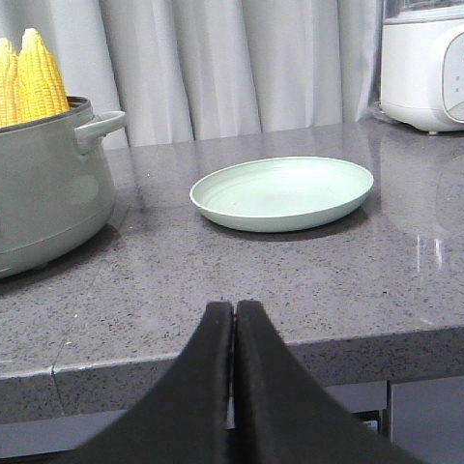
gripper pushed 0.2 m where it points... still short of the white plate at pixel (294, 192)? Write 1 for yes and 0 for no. 1
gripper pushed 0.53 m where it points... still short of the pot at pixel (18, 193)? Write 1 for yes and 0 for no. 0
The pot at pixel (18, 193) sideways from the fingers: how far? Left by 0.175 m.
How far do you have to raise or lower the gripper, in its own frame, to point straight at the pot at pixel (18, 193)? Down by 0.054 m.
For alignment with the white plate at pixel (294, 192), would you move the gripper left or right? Right.
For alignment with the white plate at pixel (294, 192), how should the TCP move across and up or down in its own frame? Right by 0.075 m and down by 0.102 m.
